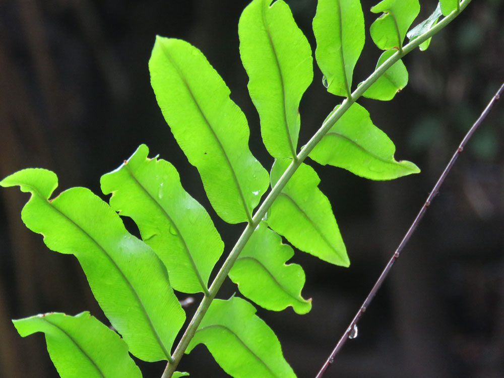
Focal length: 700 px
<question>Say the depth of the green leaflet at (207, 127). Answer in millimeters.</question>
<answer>roughly 269 mm</answer>
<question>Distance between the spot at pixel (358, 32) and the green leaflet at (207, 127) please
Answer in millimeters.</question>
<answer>roughly 68 mm</answer>
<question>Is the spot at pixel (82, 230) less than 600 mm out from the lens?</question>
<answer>yes</answer>
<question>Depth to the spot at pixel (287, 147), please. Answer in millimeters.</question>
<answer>roughly 279 mm</answer>
